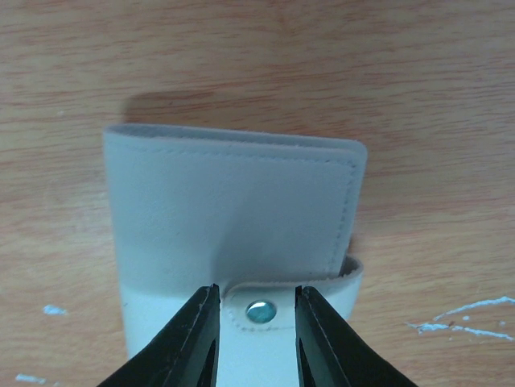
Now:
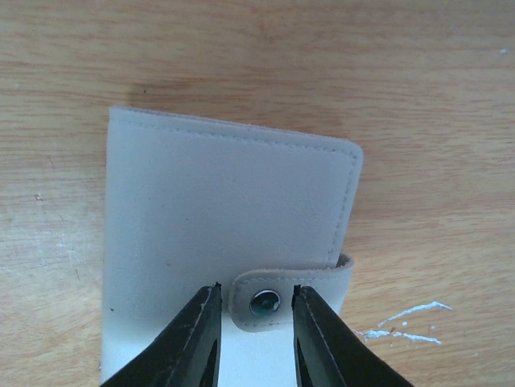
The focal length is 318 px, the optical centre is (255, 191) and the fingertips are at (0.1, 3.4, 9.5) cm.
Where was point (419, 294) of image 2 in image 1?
[484, 289]
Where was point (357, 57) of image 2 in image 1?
[397, 36]
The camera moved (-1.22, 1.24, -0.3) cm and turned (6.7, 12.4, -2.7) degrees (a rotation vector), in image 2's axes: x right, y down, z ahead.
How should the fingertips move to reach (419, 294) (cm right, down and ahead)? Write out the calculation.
In image 1: (484, 289)
Lens distortion: small
Corrected for the turn = (484, 289) rotated by (-6.7, -12.4, 2.7) degrees = (394, 326)
Parallax in y = 326 − 294 = 32 px
Pixels from centre = 326 − 191 = 135 px
Depth = (focal length × move down − pixels from centre × move ahead) / parallax = (318 × 1.24 − 135 × (-0.3)) / 32 = (394.32 − (-40.5)) / 32 = 434.82 / 32 = 13.6 cm
Right of the camera = (x − centre x) × depth / focal length = (419 − 255) × 13.6 / 318 = 7.0 cm
Down from the camera = (y − centre y) × depth / focal length = (294 − 191) × 13.6 / 318 = 4.4 cm
From the fingertips = (right, down, depth) − fingertips = (7.0, 4.4, 13.6) − (0.1, 3.4, 9.5) = (6.9, 1.0, 4.1) cm
Between the fingers? no
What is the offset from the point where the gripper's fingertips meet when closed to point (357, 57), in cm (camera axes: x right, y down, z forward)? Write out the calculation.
In image 1: (397, 36)
Lens distortion: small
Corrected for the turn = (397, 36) rotated by (-6.7, -12.4, 2.7) degrees = (322, 93)
Parallax in y = 93 − 57 = 36 px
Pixels from centre = 93 − 191 = -98 px
Depth = (focal length × move down − pixels from centre × move ahead) / parallax = (318 × 1.24 − (-98) × (-0.3)) / 36 = (394.32 − 29.4) / 36 = 364.92 / 36 = 10.1 cm
Right of the camera = (x − centre x) × depth / focal length = (357 − 255) × 10.1 / 318 = 3.2 cm
Down from the camera = (y − centre y) × depth / focal length = (57 − 191) × 10.1 / 318 = -4.3 cm
From the fingertips = (right, down, depth) − fingertips = (3.2, -4.3, 10.1) − (0.1, 3.4, 9.5) = (3.1, -7.7, 0.6) cm
Between the fingers? no
